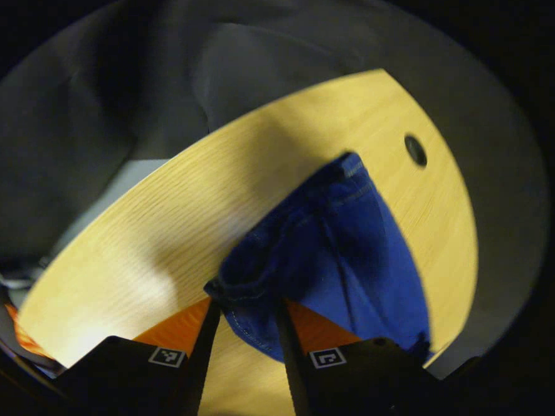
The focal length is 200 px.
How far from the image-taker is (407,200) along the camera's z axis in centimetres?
18.8

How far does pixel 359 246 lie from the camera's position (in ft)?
0.467

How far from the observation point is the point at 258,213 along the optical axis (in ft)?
0.410

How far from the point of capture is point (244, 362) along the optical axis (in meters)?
0.138
